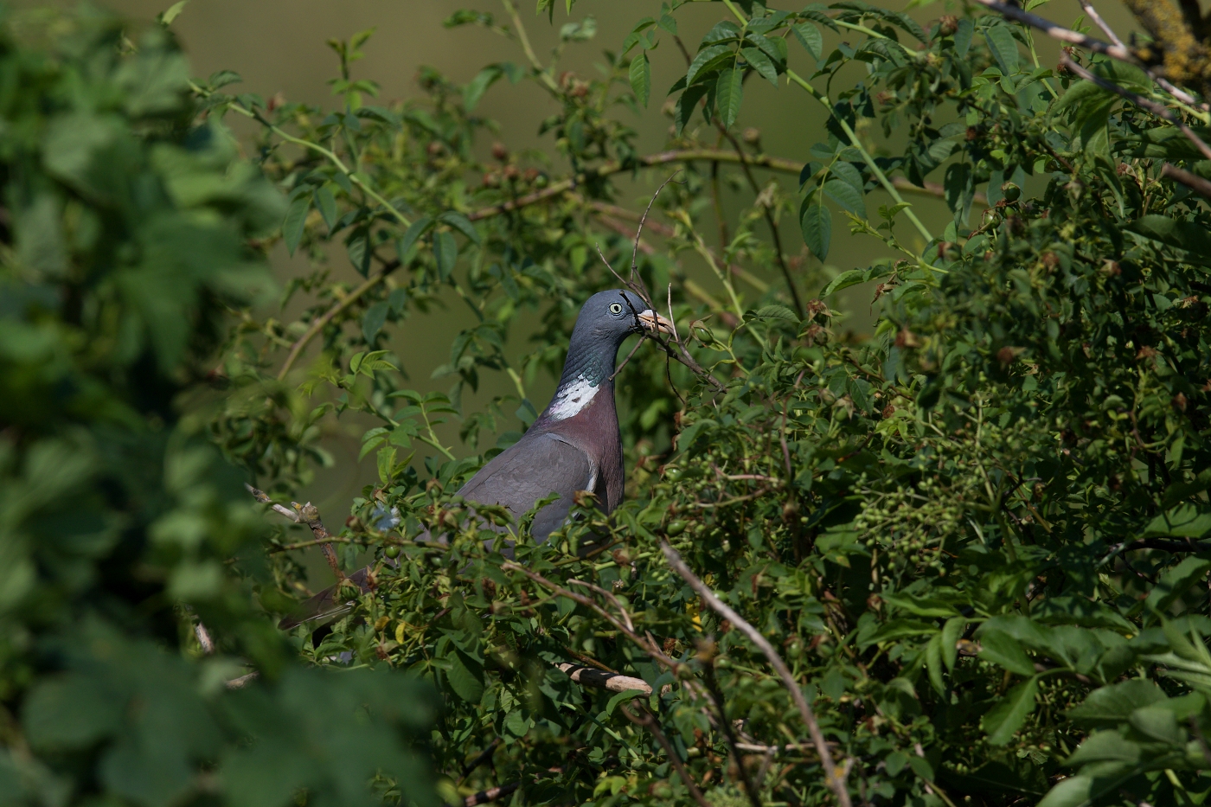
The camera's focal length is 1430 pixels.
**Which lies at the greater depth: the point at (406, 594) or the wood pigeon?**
wood pigeon

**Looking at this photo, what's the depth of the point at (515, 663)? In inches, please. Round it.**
29

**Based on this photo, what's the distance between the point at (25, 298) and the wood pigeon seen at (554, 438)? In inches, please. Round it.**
25

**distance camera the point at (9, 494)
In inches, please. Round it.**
20

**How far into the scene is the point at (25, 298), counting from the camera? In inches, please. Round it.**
20

